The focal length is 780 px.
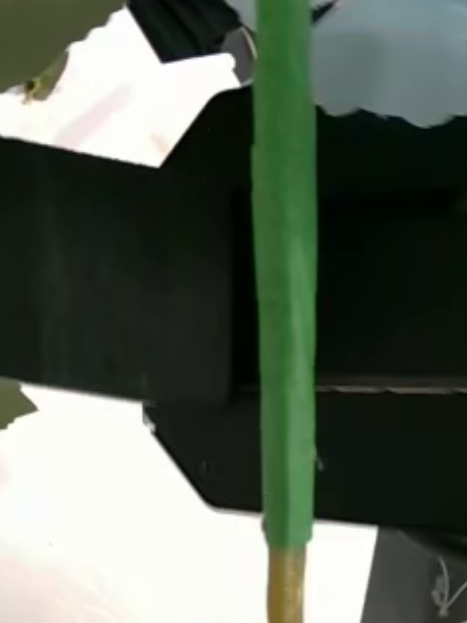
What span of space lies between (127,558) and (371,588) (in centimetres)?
234.2

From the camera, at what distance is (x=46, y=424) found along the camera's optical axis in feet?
1.61

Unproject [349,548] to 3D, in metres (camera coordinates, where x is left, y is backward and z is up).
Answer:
(-0.117, -0.769, -0.242)

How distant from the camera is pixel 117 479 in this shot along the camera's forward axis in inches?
20.50

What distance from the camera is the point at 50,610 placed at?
0.42m

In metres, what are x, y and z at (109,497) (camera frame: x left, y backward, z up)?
(0.081, -0.506, -0.122)

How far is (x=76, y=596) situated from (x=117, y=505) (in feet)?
0.26

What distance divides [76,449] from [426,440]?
42.7 centimetres

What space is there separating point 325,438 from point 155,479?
46.8 centimetres

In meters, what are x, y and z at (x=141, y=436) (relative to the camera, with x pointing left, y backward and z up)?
(0.067, -0.570, -0.092)

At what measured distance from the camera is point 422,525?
101 millimetres

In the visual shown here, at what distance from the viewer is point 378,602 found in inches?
102.75

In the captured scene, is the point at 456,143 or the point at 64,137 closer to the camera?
the point at 456,143

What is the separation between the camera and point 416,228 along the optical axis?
10.3 centimetres

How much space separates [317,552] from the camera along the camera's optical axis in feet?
2.32

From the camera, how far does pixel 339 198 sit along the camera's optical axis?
108 mm

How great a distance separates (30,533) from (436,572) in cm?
309.0

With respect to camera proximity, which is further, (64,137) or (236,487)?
(64,137)

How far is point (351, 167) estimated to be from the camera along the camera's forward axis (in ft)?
0.35
